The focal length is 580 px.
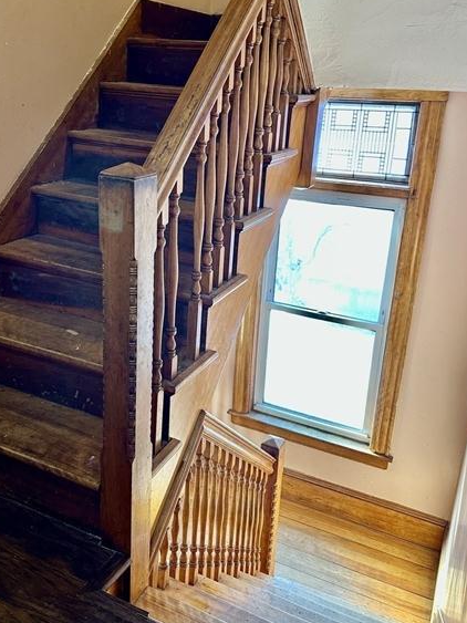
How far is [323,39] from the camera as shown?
2028 mm

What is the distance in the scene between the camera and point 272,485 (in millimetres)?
2980

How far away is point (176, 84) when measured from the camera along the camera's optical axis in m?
2.51

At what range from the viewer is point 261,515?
9.80ft

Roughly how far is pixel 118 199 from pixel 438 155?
99.7 inches

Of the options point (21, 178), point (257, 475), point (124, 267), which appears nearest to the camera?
point (124, 267)

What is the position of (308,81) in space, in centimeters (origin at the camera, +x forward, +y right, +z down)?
(228, 30, -92)

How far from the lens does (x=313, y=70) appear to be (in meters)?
2.22

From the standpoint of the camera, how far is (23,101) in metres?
2.09

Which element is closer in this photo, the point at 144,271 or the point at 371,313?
the point at 144,271

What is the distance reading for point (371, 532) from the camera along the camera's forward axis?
401 cm

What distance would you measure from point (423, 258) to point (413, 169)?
522mm

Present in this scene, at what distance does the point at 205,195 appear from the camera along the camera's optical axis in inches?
66.6

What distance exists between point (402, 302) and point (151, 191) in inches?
101

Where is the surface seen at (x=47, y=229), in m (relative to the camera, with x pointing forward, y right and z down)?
(2.28, -0.75, -0.33)

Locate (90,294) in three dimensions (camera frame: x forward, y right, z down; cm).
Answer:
(203, -51, -6)

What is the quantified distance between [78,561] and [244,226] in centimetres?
111

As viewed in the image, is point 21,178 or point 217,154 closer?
point 217,154

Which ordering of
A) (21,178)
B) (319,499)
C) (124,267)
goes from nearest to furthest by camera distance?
(124,267), (21,178), (319,499)

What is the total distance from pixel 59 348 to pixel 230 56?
3.34ft

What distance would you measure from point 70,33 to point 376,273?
2.32m

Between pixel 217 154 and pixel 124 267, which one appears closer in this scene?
pixel 124 267

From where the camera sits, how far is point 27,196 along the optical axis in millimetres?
2198
